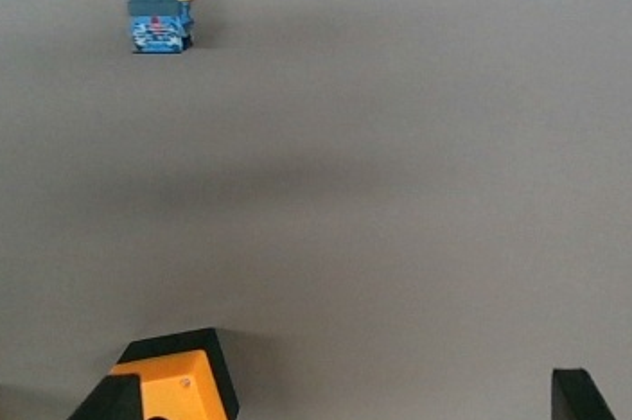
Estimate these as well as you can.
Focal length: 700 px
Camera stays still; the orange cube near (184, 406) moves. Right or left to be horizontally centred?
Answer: right
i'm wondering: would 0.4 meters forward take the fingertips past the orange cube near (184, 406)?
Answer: yes
